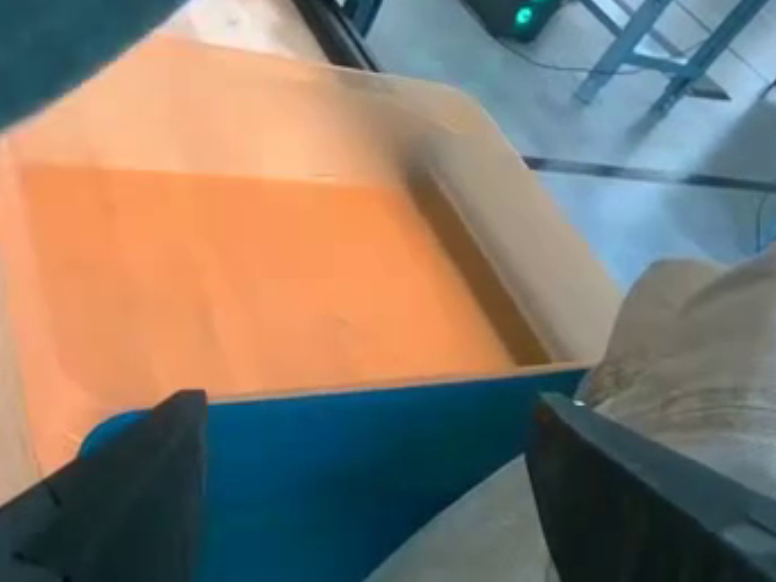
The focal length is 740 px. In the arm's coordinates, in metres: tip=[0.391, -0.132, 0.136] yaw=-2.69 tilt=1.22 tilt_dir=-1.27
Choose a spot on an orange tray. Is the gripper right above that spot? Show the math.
Orange tray: at (231, 257)
Going straight down, the gripper lands: below the image
Error right in the image ≈ 0.008 m
Error up in the image ≈ 0.209 m
Image right, in the arm's axes = (cos(yaw), sin(yaw)) = (cos(-2.69), sin(-2.69)) = (-0.900, -0.436)
Image up, in the arm's axes = (-sin(yaw), cos(yaw)) = (0.436, -0.900)
Move = error right × image right + error up × image up = 0.008 × (-0.900, -0.436) + 0.209 × (0.436, -0.900) = (0.084, -0.192) m
Target = tip + move = (0.391, -0.132) + (0.084, -0.192) = (0.475, -0.324) m
Distance to move = √(0.084² + (-0.192)²) = 0.210 m
Lined up (within 0.02 m)? 0.210 ≥ 0.02, so no
